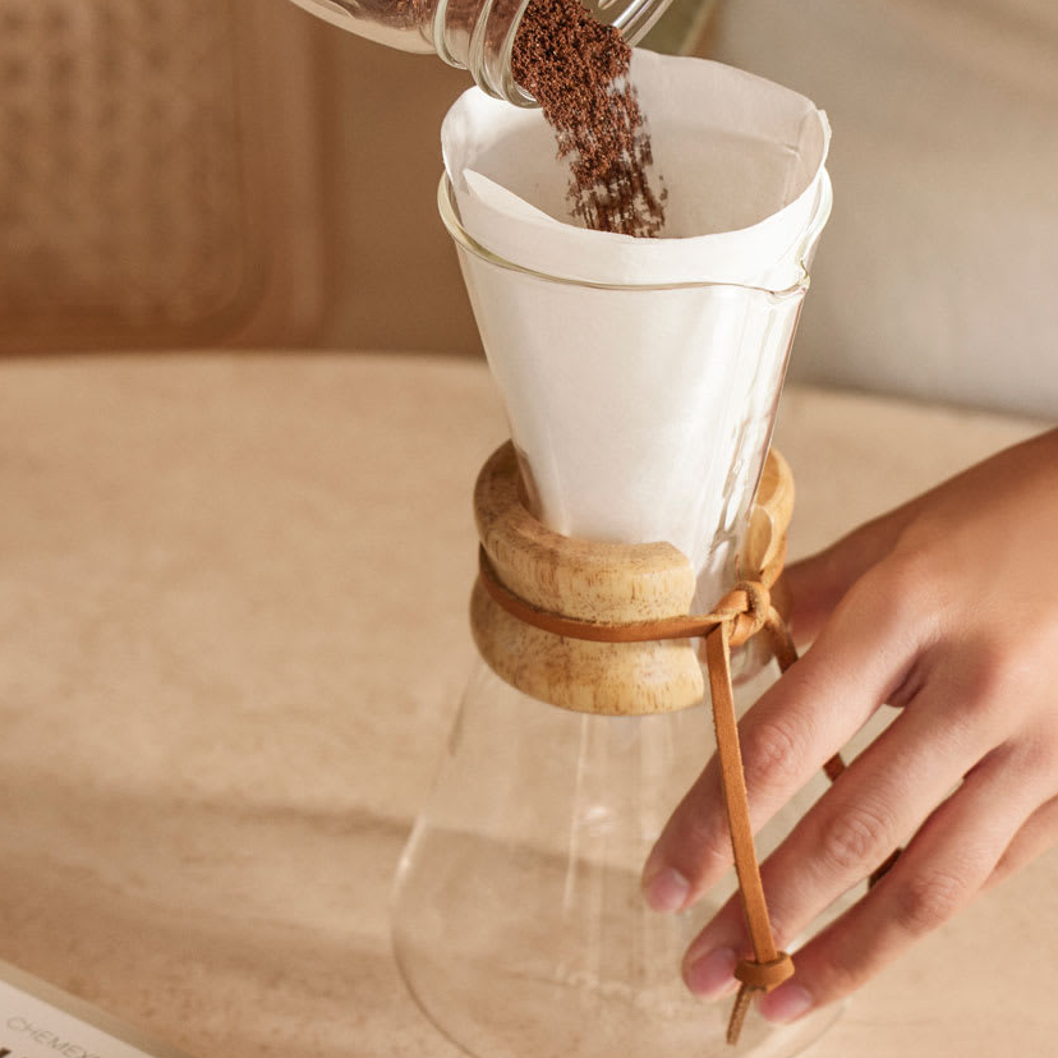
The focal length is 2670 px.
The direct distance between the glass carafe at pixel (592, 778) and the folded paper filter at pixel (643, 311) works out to 14.2 cm.
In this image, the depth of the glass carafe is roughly 63.2 cm.
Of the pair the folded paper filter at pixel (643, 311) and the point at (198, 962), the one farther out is the point at (198, 962).
